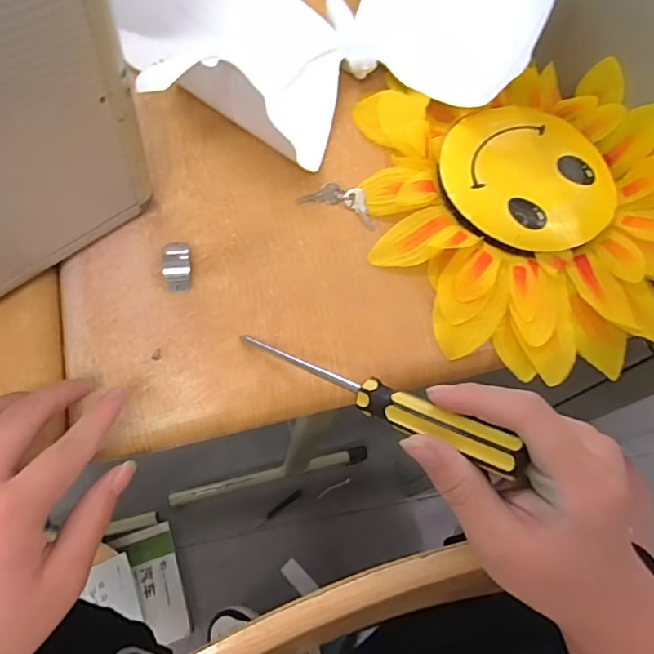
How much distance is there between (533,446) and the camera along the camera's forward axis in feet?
0.71

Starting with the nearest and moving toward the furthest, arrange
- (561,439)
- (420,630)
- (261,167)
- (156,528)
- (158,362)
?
(561,439), (158,362), (261,167), (420,630), (156,528)

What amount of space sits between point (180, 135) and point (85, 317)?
0.529ft

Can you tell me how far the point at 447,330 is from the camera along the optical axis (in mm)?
343

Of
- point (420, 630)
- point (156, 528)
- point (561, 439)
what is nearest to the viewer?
point (561, 439)

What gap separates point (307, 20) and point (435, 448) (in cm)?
36.9

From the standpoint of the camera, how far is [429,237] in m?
0.36

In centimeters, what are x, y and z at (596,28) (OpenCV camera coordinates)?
(20.2, -22.5, 39.1)

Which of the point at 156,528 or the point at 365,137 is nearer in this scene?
the point at 365,137

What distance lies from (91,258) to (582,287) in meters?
0.33

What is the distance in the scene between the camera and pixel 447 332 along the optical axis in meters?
0.34

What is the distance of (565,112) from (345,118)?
16.4 centimetres

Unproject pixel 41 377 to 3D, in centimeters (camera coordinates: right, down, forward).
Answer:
(-17.4, 3.1, 30.5)

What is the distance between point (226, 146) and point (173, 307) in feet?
0.45

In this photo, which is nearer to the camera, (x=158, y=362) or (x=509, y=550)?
(x=509, y=550)

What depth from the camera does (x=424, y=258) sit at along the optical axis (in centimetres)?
35.3

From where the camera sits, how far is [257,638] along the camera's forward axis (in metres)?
0.25

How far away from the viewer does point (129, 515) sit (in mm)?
860

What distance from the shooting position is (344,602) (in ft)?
0.86

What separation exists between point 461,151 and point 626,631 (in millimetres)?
296

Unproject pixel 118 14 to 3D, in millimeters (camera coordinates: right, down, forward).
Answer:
(-168, -252, 394)

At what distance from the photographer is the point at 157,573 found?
0.86 meters

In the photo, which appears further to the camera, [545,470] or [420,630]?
[420,630]
